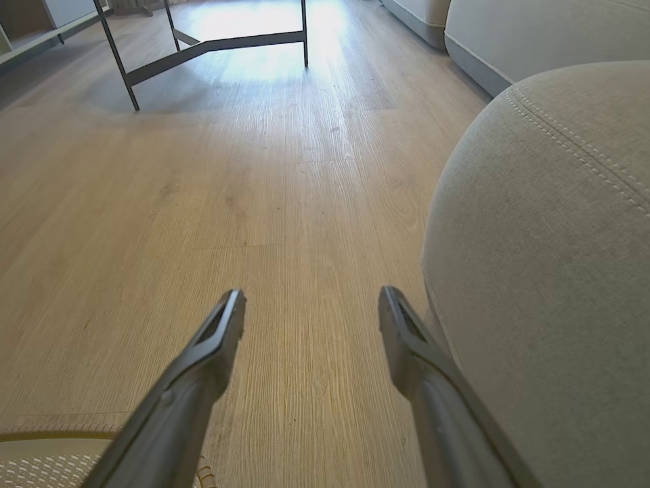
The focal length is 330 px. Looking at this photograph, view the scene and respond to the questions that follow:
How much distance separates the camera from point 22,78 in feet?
5.00

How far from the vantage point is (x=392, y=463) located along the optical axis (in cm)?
38.1

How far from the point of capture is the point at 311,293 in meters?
0.56

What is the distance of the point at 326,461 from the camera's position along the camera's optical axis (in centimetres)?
38.4

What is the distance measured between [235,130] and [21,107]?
100.7 centimetres

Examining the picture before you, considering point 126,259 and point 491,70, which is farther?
point 491,70

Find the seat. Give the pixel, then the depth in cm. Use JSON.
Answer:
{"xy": [586, 236], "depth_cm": 18.7}

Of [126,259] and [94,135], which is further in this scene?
[94,135]

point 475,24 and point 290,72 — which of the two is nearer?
point 475,24

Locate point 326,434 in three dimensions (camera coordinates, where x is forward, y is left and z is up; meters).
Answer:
(0.405, -0.001, -0.231)

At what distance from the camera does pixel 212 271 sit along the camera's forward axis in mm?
601

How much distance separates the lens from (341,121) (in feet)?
3.33

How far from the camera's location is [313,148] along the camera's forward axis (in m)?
0.91

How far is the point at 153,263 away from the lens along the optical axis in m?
0.62

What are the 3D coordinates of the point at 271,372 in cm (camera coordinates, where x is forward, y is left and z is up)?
(46.3, 7.5, -17.9)

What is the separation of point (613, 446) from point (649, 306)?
69mm

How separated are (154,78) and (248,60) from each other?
41.5cm

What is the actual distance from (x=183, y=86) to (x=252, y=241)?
98.9 centimetres
